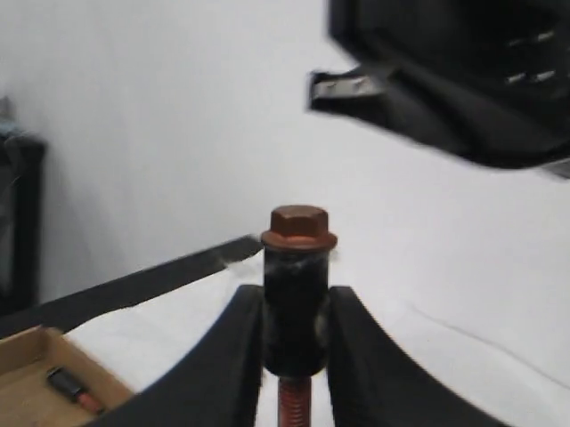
Work out how far point (54, 218) is from the camera's viewpoint.
Depth: 134.6 cm.
Depth reading at point (141, 248)?
Its depth is about 112.3 cm.
Tell me which of point (396, 155) and point (232, 339) is more distant from the lens.
Point (396, 155) sits farther back.
the depth at point (101, 189)?
I'd estimate 117.1 cm.
Is point (407, 31) or point (364, 109) the nearer one?
Pretty sure it's point (407, 31).
Point (141, 248) to point (54, 218), how far?
Approximately 40.6 cm.
What's the 3D distance point (101, 189) to point (232, 339)?
roughly 118.4 cm
